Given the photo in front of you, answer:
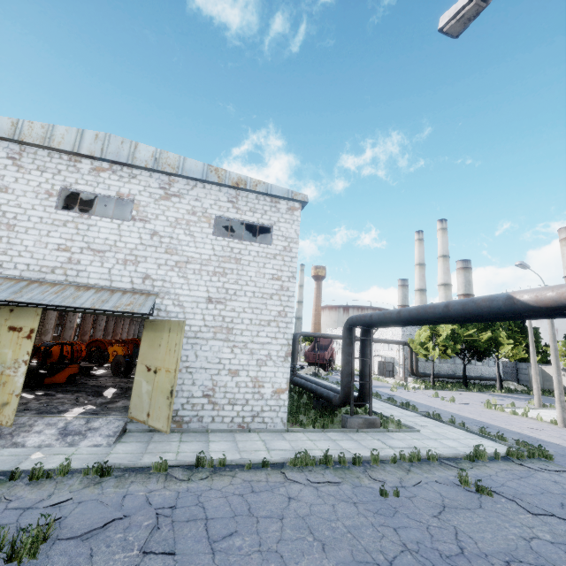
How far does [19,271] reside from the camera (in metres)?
11.0

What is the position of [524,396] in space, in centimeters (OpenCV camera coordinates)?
(2724, 1280, 3188)

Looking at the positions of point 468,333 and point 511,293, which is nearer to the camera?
point 511,293

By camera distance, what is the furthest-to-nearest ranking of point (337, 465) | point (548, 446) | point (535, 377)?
point (535, 377) > point (548, 446) > point (337, 465)

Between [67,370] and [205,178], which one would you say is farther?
[67,370]

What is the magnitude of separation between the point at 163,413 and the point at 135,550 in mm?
5336

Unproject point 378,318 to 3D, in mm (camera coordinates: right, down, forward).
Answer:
(4008, 1496, 11820)

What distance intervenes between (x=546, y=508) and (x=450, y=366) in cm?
3963

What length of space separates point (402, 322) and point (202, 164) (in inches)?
448

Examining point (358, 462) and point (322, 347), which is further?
point (322, 347)

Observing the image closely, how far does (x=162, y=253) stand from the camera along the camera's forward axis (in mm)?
12602

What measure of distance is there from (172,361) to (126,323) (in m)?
48.7

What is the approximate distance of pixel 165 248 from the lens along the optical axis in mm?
12688

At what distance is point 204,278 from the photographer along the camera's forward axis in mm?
12898

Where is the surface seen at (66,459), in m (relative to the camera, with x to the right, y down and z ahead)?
(-5.58, 4.55, 7.30)

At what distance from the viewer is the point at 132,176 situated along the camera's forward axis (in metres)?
12.9

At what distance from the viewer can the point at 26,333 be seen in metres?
9.75

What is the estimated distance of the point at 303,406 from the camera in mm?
15383

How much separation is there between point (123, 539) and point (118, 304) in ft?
24.6

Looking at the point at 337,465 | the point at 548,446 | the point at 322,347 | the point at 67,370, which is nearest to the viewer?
the point at 337,465

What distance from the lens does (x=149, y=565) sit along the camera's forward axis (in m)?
4.62

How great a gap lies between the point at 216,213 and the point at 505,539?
1407cm

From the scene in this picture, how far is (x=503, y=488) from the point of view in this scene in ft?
27.6
